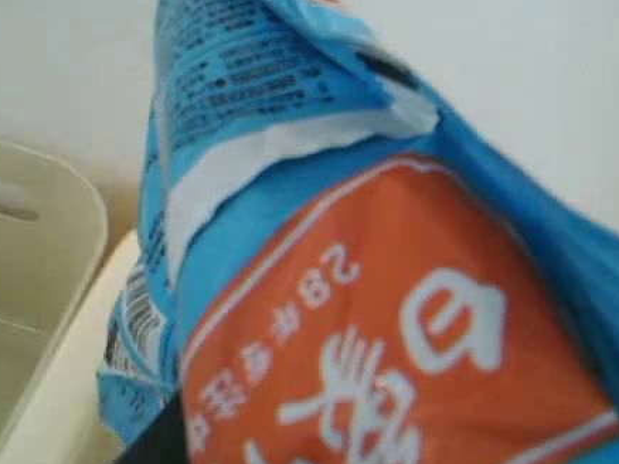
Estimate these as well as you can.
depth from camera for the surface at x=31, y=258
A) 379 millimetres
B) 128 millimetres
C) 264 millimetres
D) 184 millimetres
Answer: A
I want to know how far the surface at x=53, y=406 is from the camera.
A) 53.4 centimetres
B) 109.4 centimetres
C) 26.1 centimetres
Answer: C
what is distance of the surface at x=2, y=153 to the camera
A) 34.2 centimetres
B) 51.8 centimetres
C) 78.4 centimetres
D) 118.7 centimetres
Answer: A
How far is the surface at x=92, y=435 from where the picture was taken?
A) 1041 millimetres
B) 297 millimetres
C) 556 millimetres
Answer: B
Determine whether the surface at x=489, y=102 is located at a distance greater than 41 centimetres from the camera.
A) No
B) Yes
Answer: A
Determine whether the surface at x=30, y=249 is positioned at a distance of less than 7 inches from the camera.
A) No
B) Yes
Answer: A
